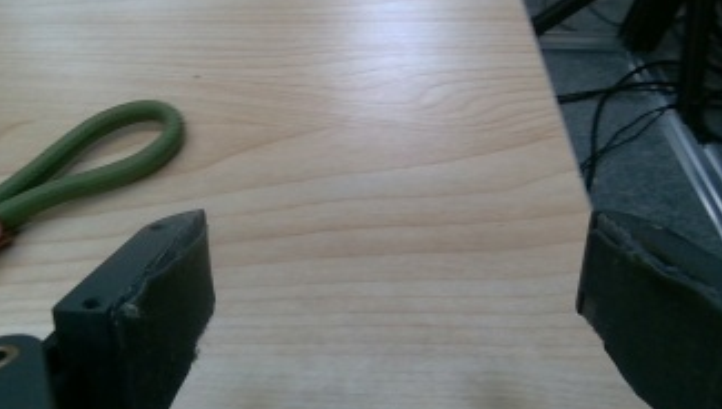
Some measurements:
1. For this photo, is the spot at column 101, row 334 or the spot at column 327, row 338 closer to the camera?
spot at column 101, row 334
2. I'm checking: the spot at column 680, row 296 further than 4 centimetres from the camera?
yes
3. What depth would a depth sensor at the camera report for the spot at column 134, row 145? [cm] No need to be exact. Digits only.
17
4. How far is the spot at column 134, row 145 to the spot at column 612, row 83? [cm] No need to be exact. Digits only.
124
5. how far between the spot at column 454, row 261 and the spot at column 183, row 332
[cm] No need to be exact. Digits only.
8
6. Let me know whether the spot at column 454, row 261 is farther from the camera than 28 centimetres.
no
